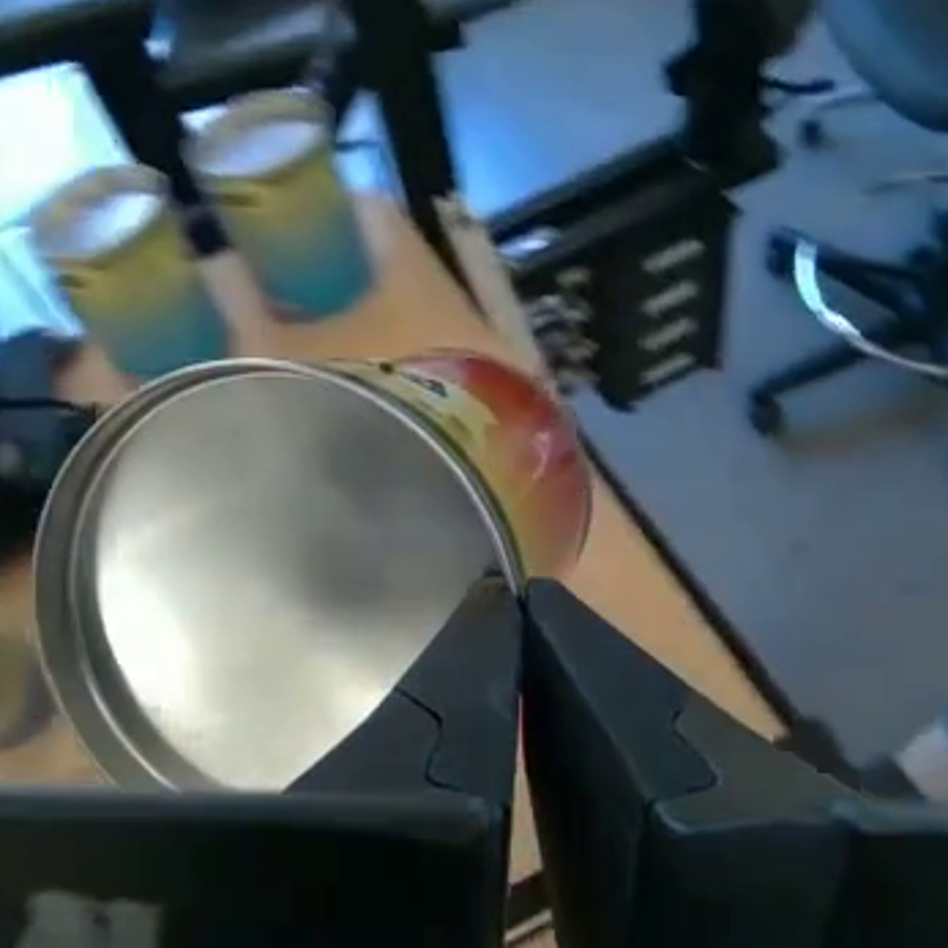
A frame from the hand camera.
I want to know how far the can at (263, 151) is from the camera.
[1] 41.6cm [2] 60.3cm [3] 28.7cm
1
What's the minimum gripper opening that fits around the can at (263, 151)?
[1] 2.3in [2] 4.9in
1
